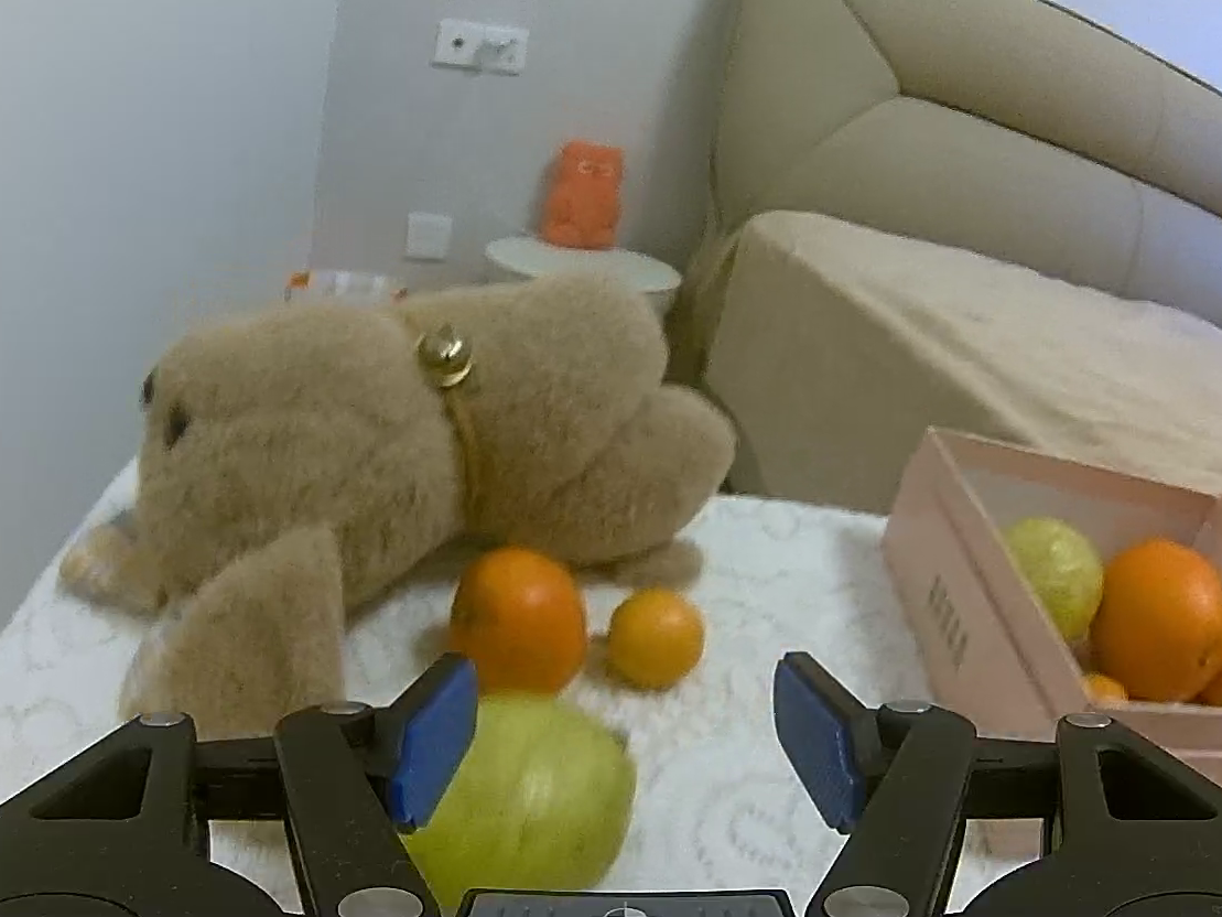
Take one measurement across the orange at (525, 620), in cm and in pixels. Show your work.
True size ≈ 4.3 cm
Endpoints: (450, 618), (586, 623)
Size in the image = sqrt((586 - 450)^2 + (623 - 618)^2) = 136 px
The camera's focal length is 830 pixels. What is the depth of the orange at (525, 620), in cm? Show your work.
Distance from the camera = focal length * true size / size in the image = 830 * 4.3 / 136 = 26.2 cm
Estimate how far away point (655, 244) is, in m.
1.58
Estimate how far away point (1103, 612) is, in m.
0.31
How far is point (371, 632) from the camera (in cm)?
28.0
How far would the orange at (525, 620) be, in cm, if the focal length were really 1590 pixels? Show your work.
Distance from the camera = focal length * true size / size in the image = 1590 * 4.3 / 136 = 50.3 cm
